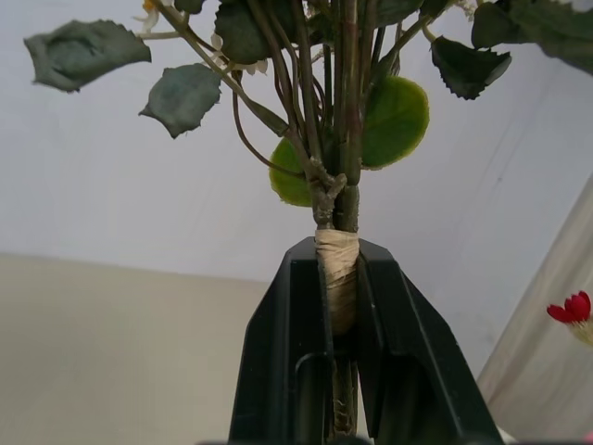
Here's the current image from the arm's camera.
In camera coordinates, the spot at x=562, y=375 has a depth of 1.011 m.
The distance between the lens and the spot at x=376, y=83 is 0.091 m.
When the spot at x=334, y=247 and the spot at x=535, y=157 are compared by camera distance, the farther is the spot at x=535, y=157.
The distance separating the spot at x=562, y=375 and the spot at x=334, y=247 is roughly 1.258 m.
